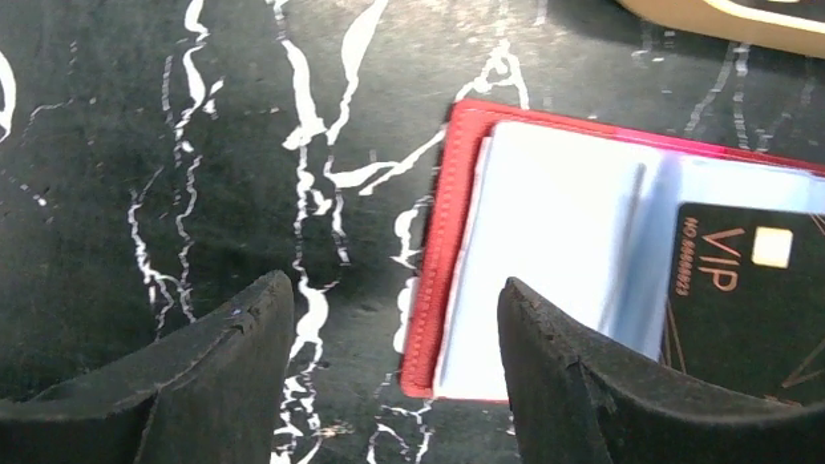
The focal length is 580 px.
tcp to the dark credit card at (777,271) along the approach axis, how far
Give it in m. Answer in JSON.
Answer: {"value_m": 0.012}
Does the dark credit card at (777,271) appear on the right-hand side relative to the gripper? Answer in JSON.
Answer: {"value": true}
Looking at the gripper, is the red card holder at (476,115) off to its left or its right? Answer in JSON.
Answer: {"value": "right"}
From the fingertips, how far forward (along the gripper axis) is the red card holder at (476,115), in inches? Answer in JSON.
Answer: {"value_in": 2.5}
